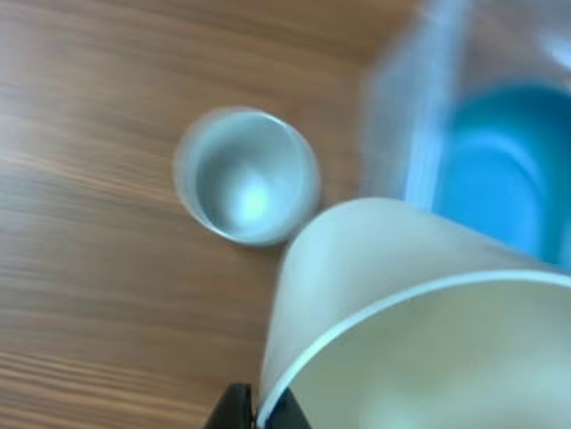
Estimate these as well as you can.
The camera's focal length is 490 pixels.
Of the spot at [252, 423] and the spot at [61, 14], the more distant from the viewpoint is the spot at [61, 14].
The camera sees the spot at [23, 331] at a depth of 0.33 meters.
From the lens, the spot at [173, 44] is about 0.36 meters away.
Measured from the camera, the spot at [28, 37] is 0.34 meters away.
